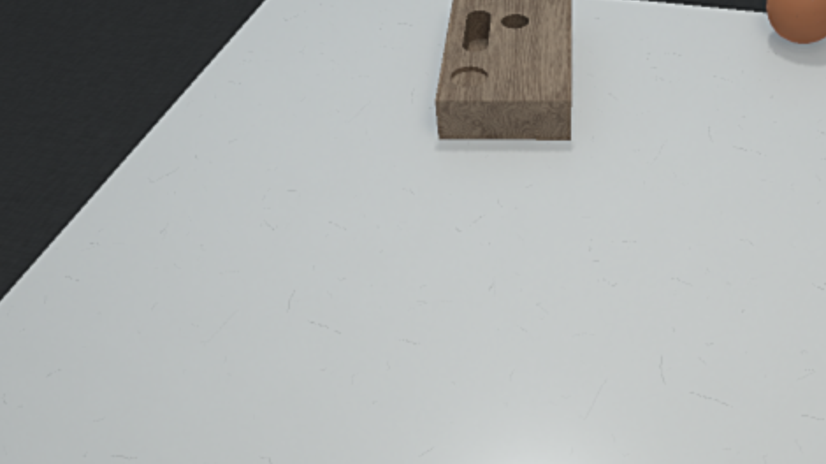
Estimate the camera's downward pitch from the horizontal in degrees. 41 deg
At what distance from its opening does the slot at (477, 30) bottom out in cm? 3.0 centimeters
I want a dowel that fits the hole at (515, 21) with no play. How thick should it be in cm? 2.5 centimeters
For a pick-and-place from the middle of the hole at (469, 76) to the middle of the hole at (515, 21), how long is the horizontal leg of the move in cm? 9.3 centimeters
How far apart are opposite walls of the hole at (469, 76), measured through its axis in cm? 3.1 centimeters
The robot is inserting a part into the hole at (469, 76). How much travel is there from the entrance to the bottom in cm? 0.5 centimeters
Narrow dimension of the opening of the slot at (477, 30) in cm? 2.2 centimeters
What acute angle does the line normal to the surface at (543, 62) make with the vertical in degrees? 0 deg
